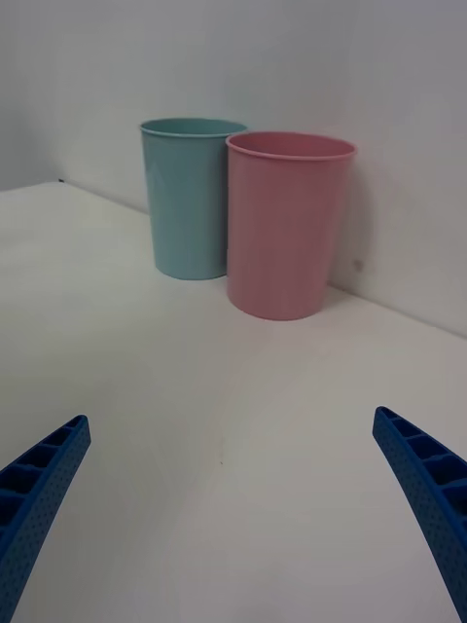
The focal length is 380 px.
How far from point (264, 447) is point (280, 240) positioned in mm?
245

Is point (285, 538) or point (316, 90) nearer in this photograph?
point (285, 538)

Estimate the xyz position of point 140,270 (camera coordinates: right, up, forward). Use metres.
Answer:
(-0.150, 0.075, 0.649)

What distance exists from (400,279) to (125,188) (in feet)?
2.081

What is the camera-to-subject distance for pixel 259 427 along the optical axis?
38.8 centimetres

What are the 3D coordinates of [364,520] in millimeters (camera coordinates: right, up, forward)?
(111, -170, 312)

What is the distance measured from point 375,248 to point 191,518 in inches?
17.34

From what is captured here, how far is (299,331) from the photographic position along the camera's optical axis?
20.66 inches

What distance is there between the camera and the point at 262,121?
23.23 inches

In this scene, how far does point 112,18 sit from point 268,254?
576 mm

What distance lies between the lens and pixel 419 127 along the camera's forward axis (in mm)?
462

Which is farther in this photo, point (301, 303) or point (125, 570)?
point (301, 303)

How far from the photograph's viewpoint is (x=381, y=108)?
1.571 feet

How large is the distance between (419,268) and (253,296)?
23.7cm

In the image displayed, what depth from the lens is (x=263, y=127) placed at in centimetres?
59.5

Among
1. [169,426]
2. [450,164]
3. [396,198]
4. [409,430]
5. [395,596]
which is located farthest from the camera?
[396,198]

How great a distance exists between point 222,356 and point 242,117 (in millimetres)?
394

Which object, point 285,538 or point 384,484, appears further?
point 384,484

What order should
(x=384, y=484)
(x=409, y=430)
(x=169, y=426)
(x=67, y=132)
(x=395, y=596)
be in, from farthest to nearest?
(x=67, y=132) → (x=169, y=426) → (x=384, y=484) → (x=395, y=596) → (x=409, y=430)

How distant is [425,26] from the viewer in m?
0.418

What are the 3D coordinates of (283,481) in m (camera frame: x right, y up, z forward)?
(0.048, -0.149, 0.339)

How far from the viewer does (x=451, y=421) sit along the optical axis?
401 mm

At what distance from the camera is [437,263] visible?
51.6 centimetres
